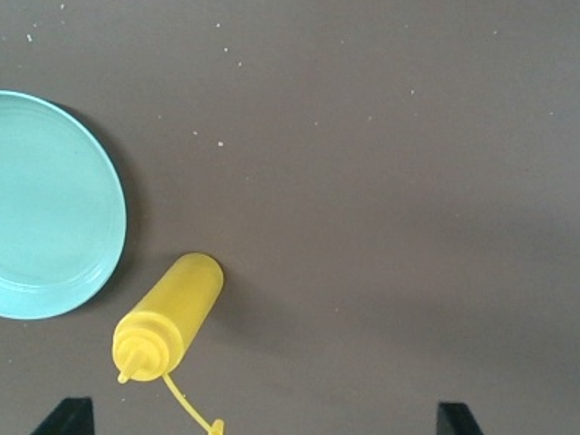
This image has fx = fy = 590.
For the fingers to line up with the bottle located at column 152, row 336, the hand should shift 0.088 m to the left.
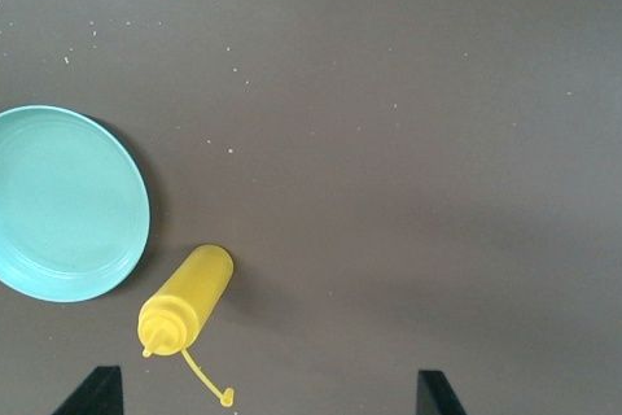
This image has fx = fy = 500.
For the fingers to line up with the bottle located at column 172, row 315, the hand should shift 0.088 m to the left.
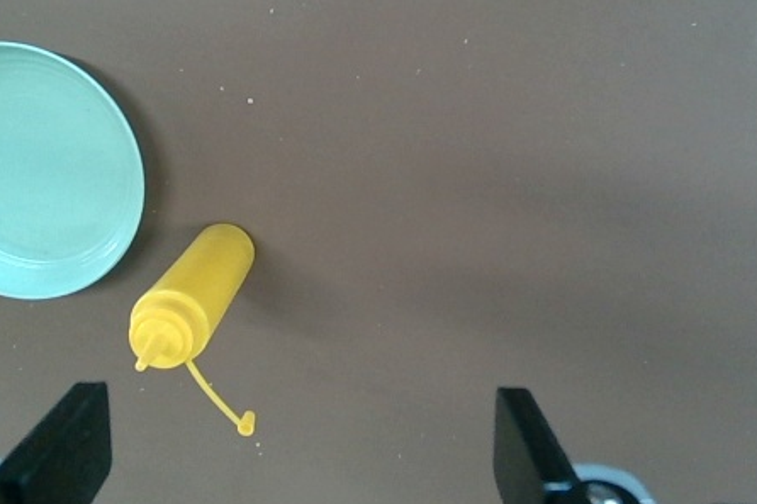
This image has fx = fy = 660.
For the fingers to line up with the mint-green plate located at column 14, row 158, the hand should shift 0.247 m to the left.
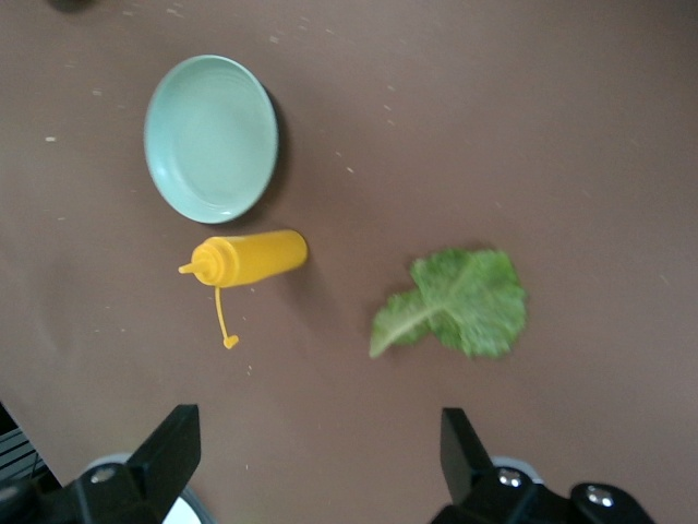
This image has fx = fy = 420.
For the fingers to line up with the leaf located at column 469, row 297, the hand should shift 0.132 m to the right.
